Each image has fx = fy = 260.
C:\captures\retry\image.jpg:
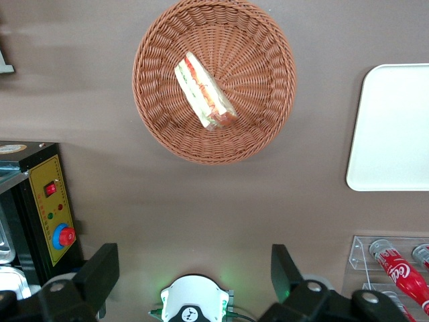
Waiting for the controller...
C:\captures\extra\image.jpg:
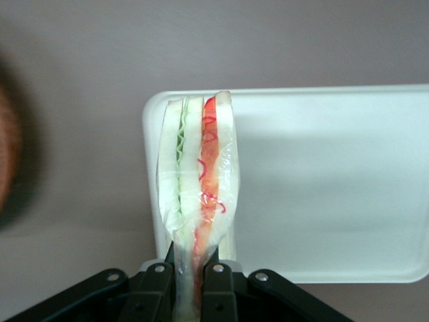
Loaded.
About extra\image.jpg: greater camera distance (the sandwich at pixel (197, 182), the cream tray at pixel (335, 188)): the cream tray
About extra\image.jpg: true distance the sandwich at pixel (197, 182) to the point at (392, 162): 11.8 inches
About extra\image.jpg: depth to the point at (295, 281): 14.8 inches
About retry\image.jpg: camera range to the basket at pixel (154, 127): 19.8 inches
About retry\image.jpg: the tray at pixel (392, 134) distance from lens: 21.2 inches
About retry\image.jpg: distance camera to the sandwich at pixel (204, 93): 16.8 inches
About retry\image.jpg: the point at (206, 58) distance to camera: 19.2 inches
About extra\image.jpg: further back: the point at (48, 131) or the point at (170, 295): the point at (48, 131)
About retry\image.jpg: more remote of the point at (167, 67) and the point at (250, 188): the point at (250, 188)
